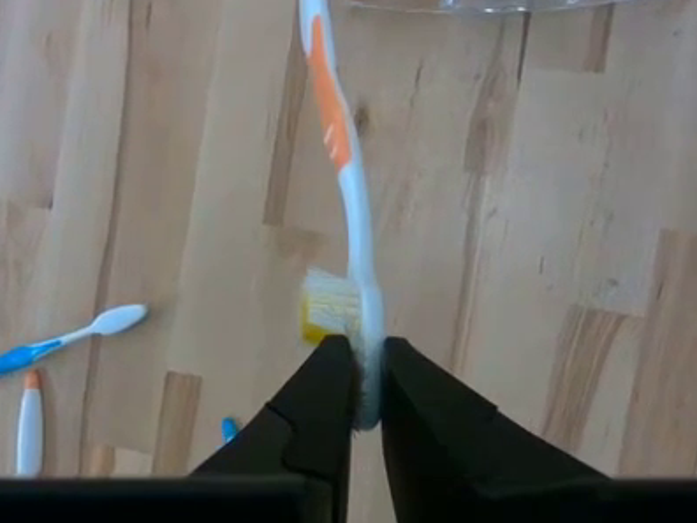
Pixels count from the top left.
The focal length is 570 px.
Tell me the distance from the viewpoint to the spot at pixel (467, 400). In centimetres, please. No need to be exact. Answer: about 8 centimetres
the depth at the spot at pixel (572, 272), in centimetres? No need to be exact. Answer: about 32 centimetres
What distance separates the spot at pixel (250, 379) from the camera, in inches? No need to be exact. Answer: about 13 inches
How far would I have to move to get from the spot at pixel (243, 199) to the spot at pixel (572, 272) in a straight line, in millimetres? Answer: about 191 millimetres
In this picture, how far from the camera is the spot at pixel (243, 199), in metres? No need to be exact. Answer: about 0.33 metres
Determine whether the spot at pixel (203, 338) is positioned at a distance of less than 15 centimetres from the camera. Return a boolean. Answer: false
